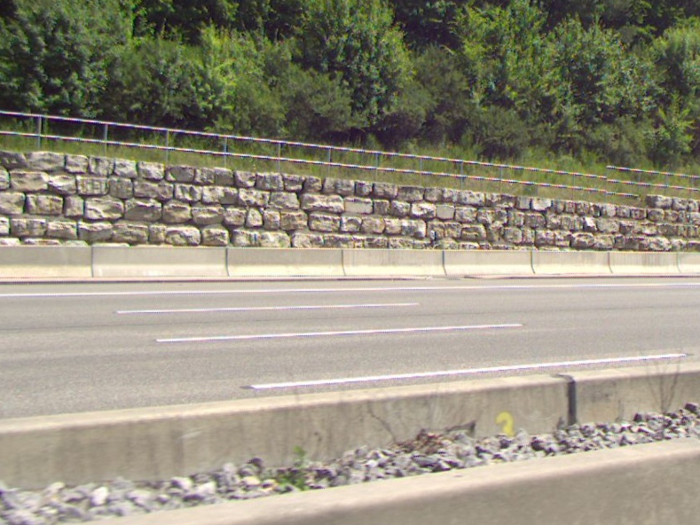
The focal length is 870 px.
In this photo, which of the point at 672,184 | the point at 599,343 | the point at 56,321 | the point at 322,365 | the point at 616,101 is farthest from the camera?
the point at 616,101

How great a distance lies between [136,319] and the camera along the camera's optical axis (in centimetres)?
1309

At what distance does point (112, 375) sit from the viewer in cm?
857

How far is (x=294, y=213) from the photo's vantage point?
2885cm

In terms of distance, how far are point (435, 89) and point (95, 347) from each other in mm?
29414

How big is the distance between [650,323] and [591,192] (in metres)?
23.4

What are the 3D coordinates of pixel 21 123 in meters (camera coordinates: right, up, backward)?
(-10.51, 4.31, -28.52)

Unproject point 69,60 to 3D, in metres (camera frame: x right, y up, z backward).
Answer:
(-9.19, 6.41, -29.08)

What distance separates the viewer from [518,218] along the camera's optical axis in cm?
3351

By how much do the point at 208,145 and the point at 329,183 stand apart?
4.18 metres

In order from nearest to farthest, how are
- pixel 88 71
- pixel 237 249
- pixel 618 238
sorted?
pixel 237 249
pixel 88 71
pixel 618 238

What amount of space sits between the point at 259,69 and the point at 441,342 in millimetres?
25644

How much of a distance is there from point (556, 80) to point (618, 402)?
39958 mm

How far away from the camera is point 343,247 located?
83.5 feet

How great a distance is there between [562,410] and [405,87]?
33.5 m

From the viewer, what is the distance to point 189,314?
1376cm

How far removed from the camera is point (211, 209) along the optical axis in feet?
90.4

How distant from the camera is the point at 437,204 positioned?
3168cm

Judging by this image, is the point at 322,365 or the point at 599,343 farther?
the point at 599,343

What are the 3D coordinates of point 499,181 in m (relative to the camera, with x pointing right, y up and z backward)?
(6.30, 3.29, -36.46)

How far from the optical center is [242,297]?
16.9 m

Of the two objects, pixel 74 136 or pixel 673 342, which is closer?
pixel 673 342

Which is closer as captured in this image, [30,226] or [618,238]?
[30,226]
